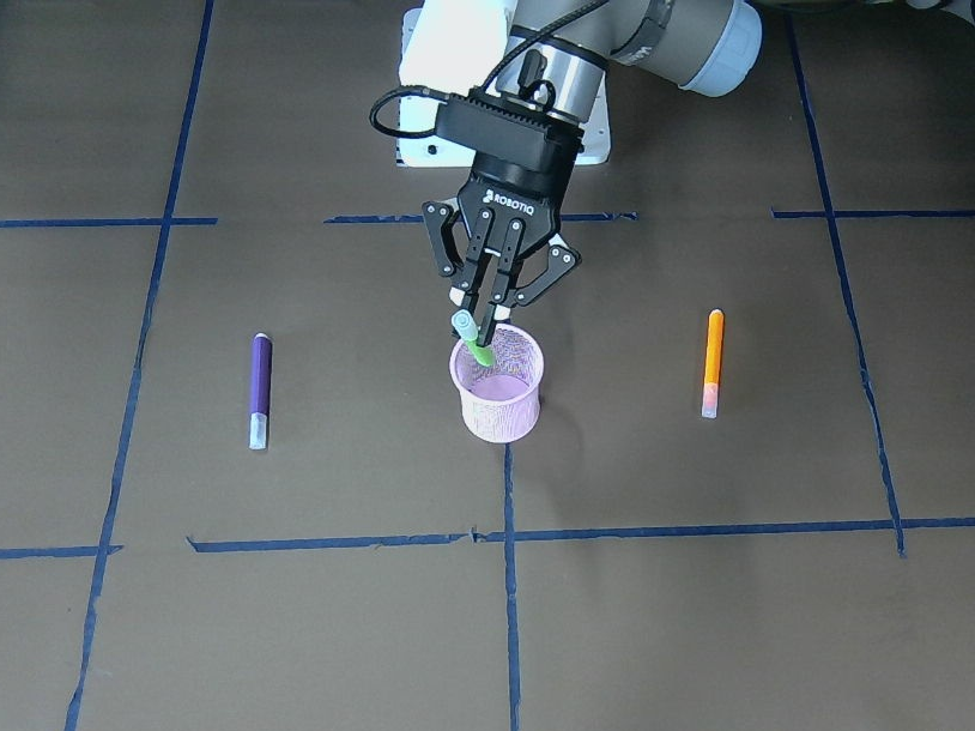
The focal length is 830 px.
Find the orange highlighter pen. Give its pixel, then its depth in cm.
(712, 374), 91.6 cm
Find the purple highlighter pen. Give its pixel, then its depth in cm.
(261, 344), 90.2 cm
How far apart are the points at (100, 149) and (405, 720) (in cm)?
78.4
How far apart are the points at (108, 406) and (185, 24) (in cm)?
56.1
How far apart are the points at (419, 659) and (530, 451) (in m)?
0.239
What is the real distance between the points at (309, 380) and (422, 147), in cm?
33.1
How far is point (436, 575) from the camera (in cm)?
81.3
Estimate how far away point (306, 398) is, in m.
0.887
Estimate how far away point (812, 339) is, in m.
0.949
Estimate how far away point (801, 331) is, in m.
0.953
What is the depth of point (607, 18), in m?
0.585
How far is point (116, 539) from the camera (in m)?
0.815
